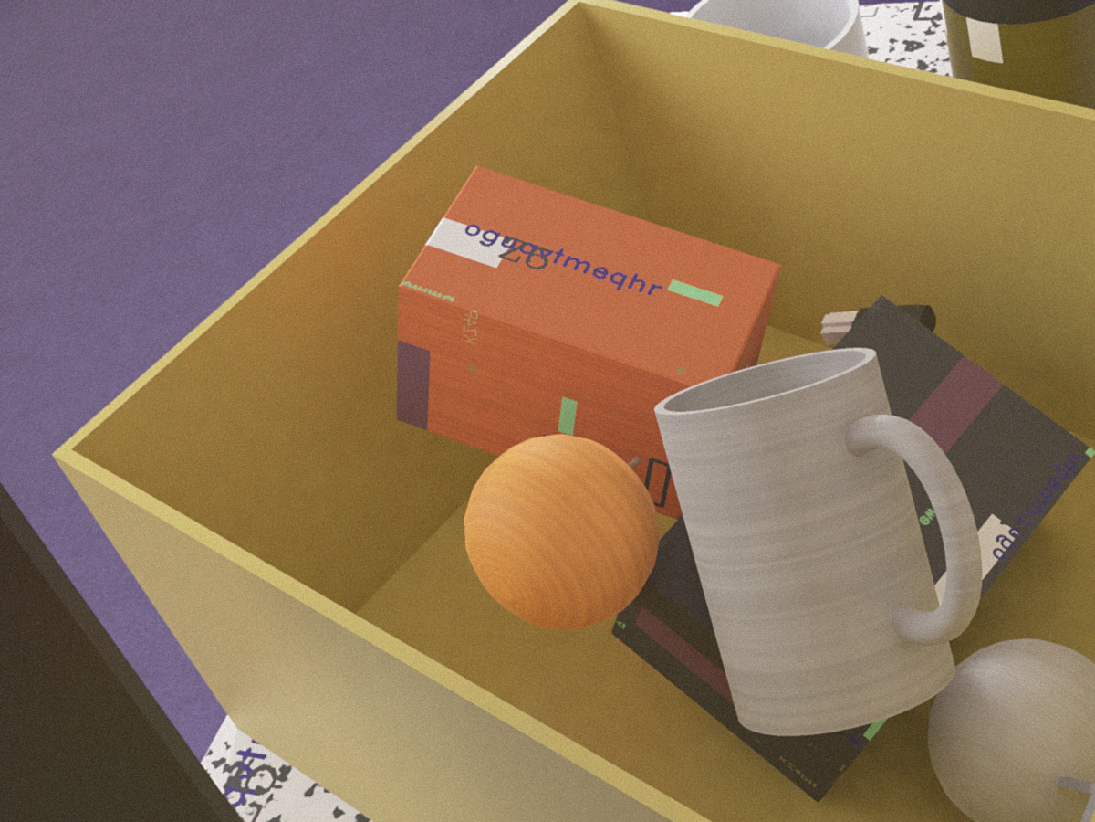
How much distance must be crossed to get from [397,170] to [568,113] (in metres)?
0.099

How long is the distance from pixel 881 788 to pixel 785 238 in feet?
0.825

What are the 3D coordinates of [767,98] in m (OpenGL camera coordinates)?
(0.089, 0.126, -0.737)

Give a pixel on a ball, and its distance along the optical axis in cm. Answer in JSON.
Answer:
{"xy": [1016, 732], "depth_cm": 58.8}

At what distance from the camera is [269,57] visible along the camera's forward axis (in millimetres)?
2860

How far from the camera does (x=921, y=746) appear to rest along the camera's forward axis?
0.667 m

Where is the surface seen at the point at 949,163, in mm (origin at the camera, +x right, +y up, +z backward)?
(152, 94, -691)

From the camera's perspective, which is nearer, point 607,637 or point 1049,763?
point 1049,763

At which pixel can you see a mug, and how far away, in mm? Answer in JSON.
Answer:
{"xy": [819, 542], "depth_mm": 543}

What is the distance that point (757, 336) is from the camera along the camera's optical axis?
0.677m

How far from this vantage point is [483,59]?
105.33 inches

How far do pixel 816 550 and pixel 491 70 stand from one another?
11.85 inches

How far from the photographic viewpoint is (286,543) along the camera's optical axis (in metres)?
0.753

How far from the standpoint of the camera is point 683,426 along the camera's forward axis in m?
0.553

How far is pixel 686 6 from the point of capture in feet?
8.594

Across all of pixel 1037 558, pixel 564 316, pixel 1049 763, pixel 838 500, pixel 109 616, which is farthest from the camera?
pixel 109 616

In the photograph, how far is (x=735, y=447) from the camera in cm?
54.3

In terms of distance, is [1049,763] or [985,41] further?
[985,41]

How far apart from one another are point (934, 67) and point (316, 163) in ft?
5.696
